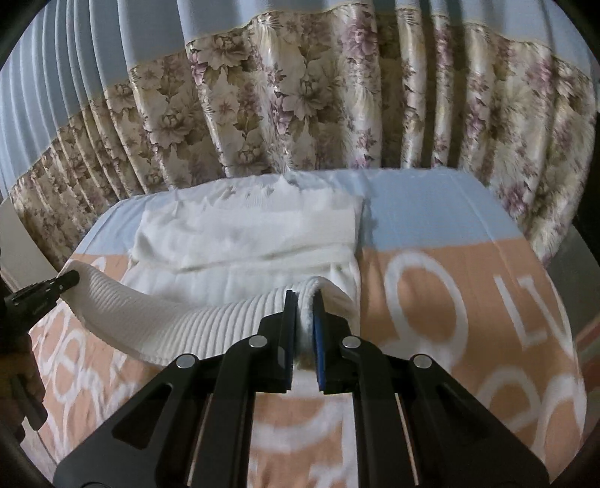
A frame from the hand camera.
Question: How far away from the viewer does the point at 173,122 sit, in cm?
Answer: It's about 59 cm away.

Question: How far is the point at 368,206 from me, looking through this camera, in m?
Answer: Approximately 0.37 m.

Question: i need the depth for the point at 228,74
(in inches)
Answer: Approximately 20 in.

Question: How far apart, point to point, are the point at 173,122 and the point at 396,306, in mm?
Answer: approx 772 mm

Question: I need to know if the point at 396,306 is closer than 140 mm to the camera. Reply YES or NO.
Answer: NO

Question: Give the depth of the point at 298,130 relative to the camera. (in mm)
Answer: Looks like 554 mm.

